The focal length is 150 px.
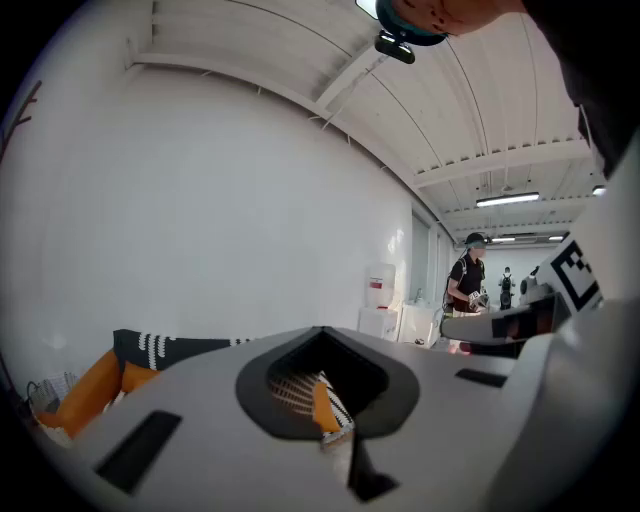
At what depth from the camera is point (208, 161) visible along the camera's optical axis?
723 mm

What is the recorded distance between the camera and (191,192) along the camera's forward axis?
0.687 m

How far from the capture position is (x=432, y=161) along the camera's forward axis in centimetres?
150.4

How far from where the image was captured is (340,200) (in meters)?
1.285

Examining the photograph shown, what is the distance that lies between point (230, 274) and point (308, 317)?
0.640m

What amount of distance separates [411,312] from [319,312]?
135.7cm

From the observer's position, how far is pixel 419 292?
205.2 cm

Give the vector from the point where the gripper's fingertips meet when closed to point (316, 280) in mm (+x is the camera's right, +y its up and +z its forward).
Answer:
(-39, -128, 1036)

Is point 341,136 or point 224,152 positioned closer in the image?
point 224,152

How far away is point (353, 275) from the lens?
1360mm

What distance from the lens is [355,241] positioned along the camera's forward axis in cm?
137.5

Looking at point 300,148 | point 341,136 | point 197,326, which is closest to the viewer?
point 197,326

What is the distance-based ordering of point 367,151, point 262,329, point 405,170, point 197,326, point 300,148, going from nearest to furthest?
1. point 197,326
2. point 262,329
3. point 300,148
4. point 367,151
5. point 405,170

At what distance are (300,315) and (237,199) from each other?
0.907m

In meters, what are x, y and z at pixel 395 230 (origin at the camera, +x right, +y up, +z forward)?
(0.945, 0.335, 1.773)

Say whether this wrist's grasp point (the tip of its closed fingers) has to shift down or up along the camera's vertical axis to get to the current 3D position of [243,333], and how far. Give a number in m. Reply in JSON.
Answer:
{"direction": "down", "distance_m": 0.441}

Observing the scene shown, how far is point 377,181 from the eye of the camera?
1603 millimetres

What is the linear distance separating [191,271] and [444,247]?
4.589 meters

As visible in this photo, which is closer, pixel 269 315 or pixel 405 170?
pixel 269 315

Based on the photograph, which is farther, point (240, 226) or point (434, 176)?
point (434, 176)

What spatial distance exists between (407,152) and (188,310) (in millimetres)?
2587

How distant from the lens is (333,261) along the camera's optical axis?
1.236m

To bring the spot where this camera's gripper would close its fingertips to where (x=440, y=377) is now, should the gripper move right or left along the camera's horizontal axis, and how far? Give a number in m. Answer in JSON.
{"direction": "right", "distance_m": 0.042}

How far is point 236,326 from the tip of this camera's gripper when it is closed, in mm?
978

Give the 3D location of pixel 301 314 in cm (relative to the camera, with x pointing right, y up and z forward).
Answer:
(-14.2, -43.0, 107.6)

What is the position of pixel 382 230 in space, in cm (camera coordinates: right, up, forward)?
(69.7, 29.9, 161.3)

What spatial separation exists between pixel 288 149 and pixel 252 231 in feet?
2.336
